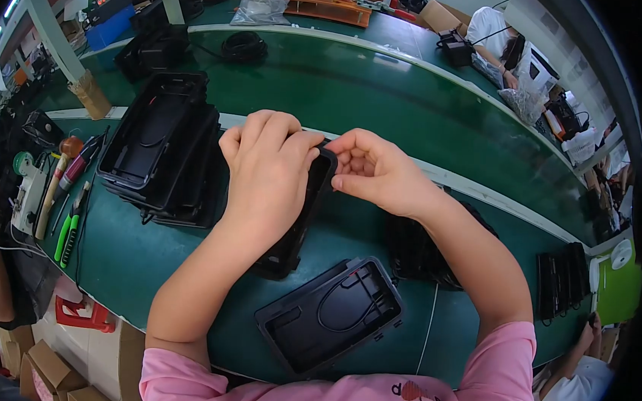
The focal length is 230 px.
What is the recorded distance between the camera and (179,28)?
44.4cm

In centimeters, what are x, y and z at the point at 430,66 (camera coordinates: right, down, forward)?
(37.5, -44.5, 61.7)

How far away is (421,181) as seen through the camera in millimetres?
223

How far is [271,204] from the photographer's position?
7.25 inches

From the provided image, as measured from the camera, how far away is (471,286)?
241 mm

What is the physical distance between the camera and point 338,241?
0.36 m

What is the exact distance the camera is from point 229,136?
200mm

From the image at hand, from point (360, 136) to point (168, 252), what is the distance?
0.35 m

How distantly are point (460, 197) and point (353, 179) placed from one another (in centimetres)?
32.1

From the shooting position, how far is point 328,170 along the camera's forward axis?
25.1 cm

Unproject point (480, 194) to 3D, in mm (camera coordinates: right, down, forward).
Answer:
(365, -17, 440)

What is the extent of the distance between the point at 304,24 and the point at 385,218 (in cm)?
68.8

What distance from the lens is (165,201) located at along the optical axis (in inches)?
9.00

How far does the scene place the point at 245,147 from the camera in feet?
0.64

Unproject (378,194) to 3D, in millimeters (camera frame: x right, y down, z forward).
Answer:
(57, -6, 223)
